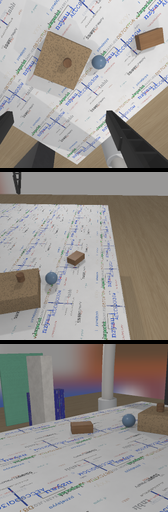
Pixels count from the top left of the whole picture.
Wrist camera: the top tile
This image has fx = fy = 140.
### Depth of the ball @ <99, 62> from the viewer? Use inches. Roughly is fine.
That's 15 inches.

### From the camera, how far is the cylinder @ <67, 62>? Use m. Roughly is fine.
Roughly 0.34 metres.

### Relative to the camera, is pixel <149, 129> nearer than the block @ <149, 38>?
nope

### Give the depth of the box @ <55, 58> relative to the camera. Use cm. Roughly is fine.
About 36 centimetres from the camera.

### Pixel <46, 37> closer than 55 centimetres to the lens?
yep

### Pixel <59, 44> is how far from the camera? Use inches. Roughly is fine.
14 inches, roughly.

